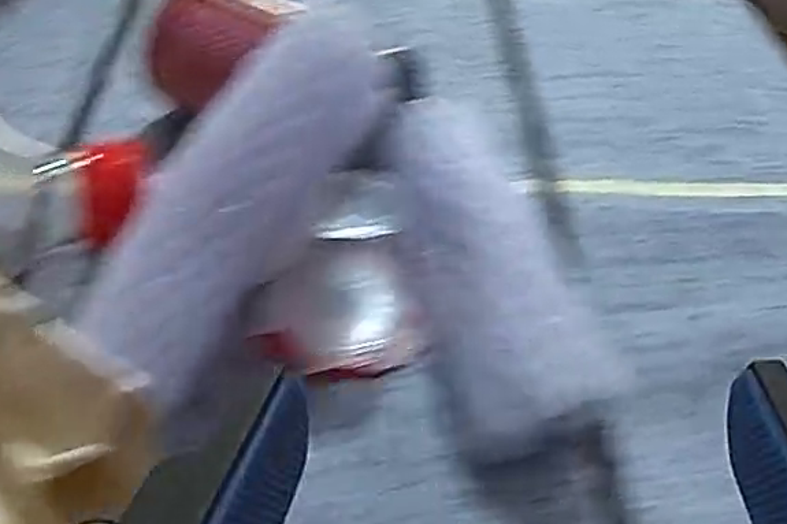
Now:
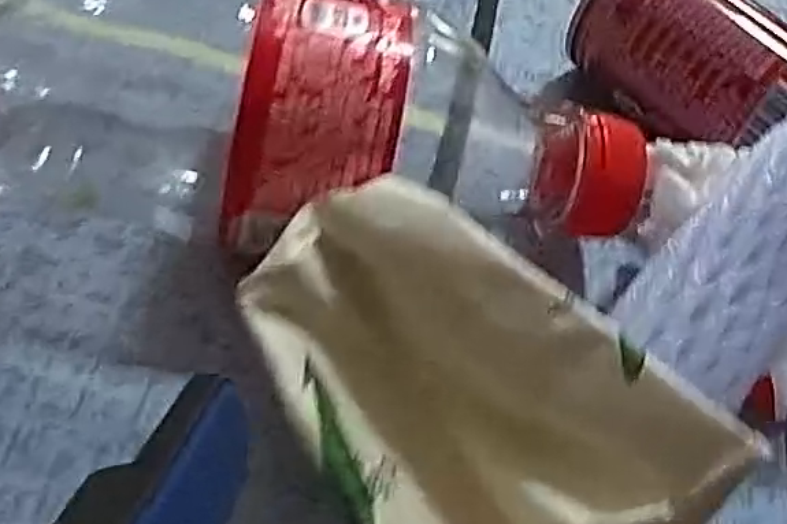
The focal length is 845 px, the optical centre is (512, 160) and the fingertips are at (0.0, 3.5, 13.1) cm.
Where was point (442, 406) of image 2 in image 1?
out of view
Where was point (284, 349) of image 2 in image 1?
out of view
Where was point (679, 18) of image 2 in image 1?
[203, 41]
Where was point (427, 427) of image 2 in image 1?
out of view
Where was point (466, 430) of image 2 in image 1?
out of view
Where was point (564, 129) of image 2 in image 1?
[77, 165]
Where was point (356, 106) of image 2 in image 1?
out of view
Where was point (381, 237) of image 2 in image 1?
out of view
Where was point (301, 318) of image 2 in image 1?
out of view
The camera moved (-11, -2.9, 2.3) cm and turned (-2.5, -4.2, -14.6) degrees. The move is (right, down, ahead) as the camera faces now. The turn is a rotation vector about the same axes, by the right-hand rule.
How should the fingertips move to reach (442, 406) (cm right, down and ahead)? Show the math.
Match in image 1: out of view, so can't triangulate
Depth by eye: about 14.2 cm
Right of the camera: about -1.2 cm
Down from the camera: about 4.3 cm
From the fingertips = (right, down, depth) - fingertips = (-1.2, 4.3, 14.2) - (0.0, 3.5, 13.1) = (-1.2, 0.8, 1.1) cm
Would closing now pinch that exact spot? maybe
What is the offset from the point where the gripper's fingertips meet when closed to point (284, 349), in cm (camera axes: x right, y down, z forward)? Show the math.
Match in image 1: out of view, so can't triangulate
Depth by eye: about 13.8 cm
Right of the camera: about -3.9 cm
Down from the camera: about 3.2 cm
From the fingertips = (right, down, depth) - fingertips = (-3.9, 3.2, 13.8) - (0.0, 3.5, 13.1) = (-3.9, -0.3, 0.7) cm
Would closing now pinch that exact spot? maybe
